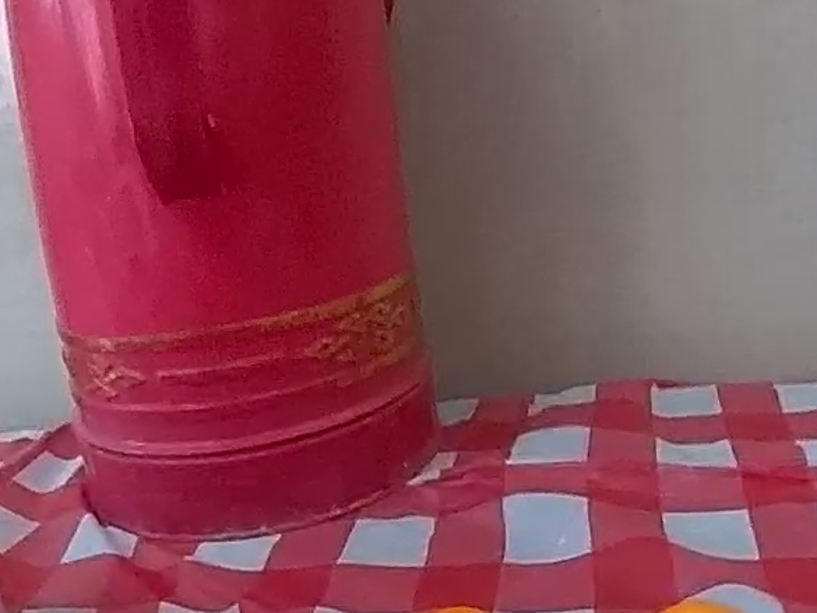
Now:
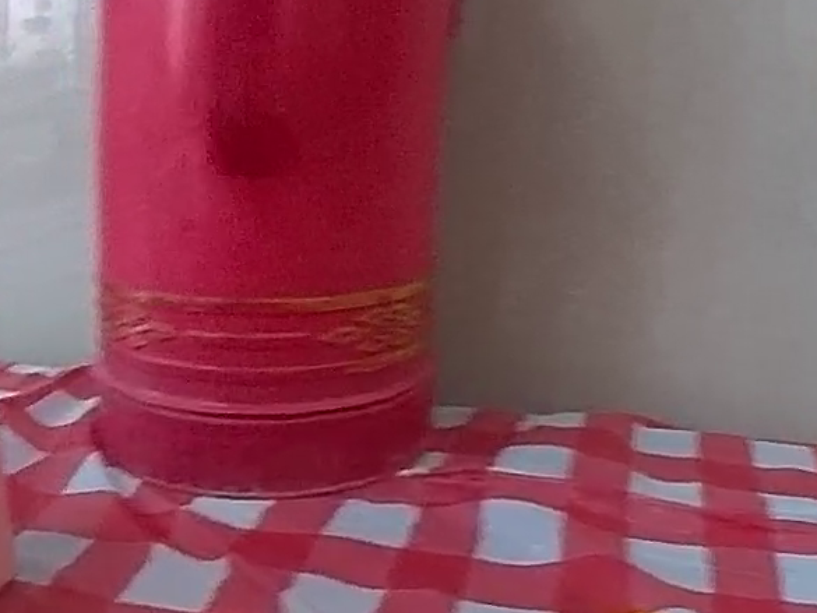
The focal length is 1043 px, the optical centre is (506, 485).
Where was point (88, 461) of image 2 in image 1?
[82, 525]
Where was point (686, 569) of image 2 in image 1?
[728, 537]
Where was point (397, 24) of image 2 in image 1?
[324, 10]
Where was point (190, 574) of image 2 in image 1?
out of view
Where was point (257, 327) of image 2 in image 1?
[232, 355]
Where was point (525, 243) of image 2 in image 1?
[505, 219]
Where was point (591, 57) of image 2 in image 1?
[540, 14]
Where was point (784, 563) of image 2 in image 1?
out of view
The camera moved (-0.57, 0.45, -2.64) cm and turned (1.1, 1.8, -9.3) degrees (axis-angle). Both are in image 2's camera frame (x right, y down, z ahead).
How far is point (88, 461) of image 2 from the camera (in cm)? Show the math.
Same point in image 1: (82, 525)
Lens distortion: too large to triangulate
Depth: about 39.6 cm
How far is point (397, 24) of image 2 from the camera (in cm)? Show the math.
Same point in image 1: (324, 10)
Lens distortion: too large to triangulate
Depth: about 34.6 cm
